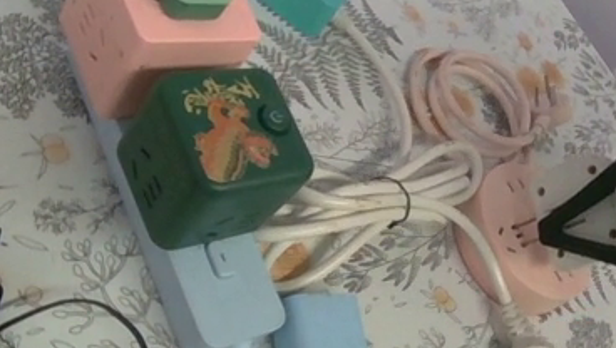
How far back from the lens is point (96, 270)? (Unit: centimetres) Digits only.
33.4
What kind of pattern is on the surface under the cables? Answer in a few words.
Flowers and leaves
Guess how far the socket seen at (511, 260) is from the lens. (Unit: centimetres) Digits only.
43.7
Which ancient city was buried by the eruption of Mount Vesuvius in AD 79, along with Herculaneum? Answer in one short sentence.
Pompeii was buried by the eruption.
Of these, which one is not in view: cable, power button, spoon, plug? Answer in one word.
Spoon
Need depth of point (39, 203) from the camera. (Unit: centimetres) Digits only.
33.8
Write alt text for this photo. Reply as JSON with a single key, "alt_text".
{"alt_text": "Pastel and dark green cube-shaped power sockets and bundled cables on a floral-patterned surface."}
